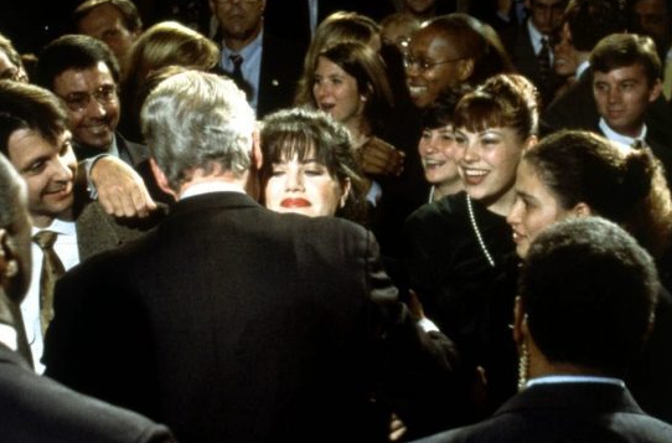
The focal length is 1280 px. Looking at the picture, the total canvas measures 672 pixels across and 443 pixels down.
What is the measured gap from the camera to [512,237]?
150 inches

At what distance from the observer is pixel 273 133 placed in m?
3.51

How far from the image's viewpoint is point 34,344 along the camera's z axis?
3102 millimetres

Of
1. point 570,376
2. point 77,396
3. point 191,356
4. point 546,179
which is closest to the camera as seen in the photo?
point 77,396

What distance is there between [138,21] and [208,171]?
10.1 feet

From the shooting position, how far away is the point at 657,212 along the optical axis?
3296 mm

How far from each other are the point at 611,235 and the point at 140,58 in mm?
2849

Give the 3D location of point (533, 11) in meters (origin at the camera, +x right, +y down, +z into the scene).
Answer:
(1.04, -1.10, 6.69)

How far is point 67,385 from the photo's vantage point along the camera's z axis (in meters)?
2.46

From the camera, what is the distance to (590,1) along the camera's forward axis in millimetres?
5774

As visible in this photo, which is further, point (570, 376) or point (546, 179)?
point (546, 179)

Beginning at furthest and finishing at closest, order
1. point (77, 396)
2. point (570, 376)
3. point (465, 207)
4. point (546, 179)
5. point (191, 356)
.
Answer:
point (465, 207) > point (546, 179) > point (191, 356) > point (570, 376) > point (77, 396)

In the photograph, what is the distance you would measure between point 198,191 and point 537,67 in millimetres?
4295

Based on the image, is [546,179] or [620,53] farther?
[620,53]

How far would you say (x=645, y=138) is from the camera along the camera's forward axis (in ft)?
16.6

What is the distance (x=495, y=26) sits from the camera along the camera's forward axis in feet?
24.7

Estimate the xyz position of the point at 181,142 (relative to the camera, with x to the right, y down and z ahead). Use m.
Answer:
(-0.31, -0.16, 2.58)

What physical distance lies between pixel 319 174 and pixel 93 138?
0.98 metres

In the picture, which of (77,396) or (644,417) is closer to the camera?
(77,396)

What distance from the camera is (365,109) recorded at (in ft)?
15.9

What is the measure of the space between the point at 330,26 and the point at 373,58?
0.57 meters

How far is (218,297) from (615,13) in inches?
149

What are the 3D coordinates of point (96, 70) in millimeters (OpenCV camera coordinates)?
(-783, -494, 4176)
